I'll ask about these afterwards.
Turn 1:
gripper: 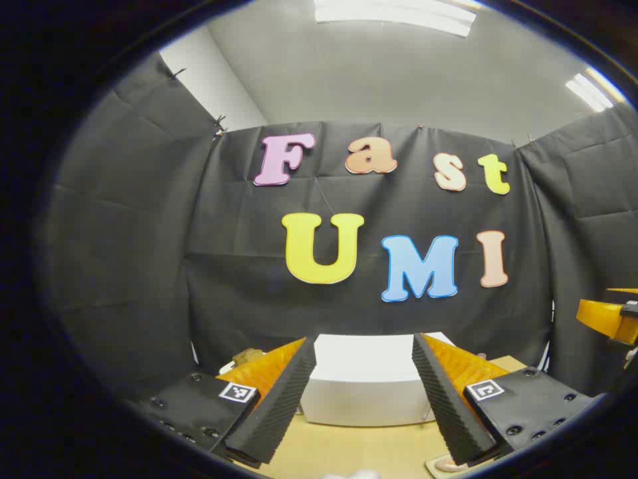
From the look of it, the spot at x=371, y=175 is 95.1 centimeters from the camera.
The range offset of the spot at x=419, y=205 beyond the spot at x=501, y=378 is 84.2 centimeters.
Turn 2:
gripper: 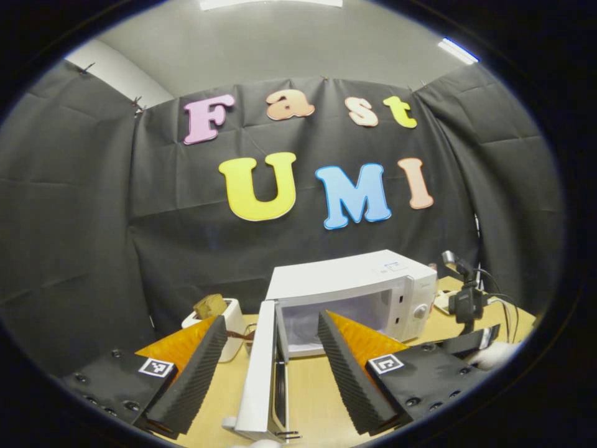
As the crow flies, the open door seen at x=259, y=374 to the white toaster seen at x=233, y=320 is 39.0 centimeters.
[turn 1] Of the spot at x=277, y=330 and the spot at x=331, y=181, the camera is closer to the spot at x=277, y=330.
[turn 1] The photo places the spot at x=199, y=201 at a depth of 92.4 centimeters.
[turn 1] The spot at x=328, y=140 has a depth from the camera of 103.5 centimeters.
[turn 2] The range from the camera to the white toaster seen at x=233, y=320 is 51.7 centimeters.
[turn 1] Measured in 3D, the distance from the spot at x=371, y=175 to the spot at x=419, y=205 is 28.0 centimeters.
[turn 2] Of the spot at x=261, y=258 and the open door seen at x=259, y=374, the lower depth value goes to the open door seen at x=259, y=374.
